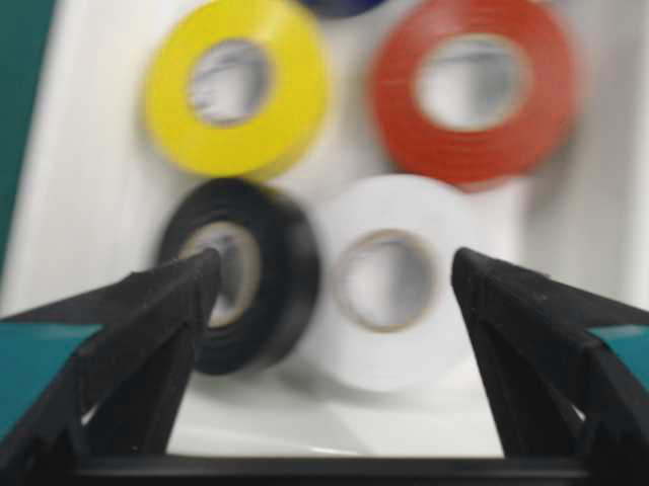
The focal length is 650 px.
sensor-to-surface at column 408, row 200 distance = 9.2 inches
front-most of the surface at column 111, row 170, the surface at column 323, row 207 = the surface at column 323, row 207
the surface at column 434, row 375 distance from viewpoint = 8.8 inches
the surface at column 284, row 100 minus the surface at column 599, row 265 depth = 1.5 inches
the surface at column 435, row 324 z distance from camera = 8.9 inches
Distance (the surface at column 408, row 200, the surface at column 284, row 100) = 2.4 inches
